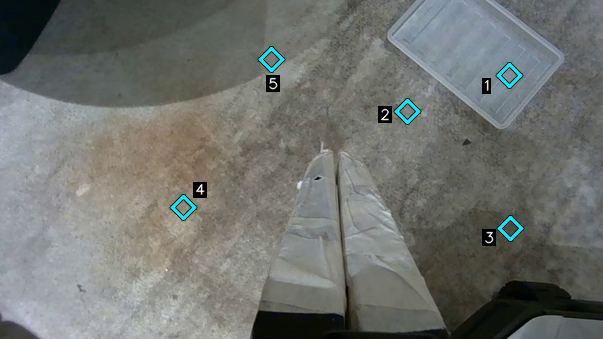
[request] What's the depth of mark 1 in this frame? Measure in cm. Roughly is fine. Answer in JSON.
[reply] {"estimate_cm": 62}
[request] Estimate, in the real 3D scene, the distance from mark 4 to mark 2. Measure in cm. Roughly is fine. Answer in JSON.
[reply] {"estimate_cm": 42}
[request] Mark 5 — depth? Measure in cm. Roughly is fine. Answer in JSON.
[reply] {"estimate_cm": 64}
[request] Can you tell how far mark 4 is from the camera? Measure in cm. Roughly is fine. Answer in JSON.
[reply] {"estimate_cm": 60}
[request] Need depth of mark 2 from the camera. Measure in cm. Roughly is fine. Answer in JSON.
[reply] {"estimate_cm": 62}
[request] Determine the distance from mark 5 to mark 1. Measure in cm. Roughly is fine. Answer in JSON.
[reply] {"estimate_cm": 42}
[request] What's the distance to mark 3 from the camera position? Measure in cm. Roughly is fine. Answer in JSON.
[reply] {"estimate_cm": 58}
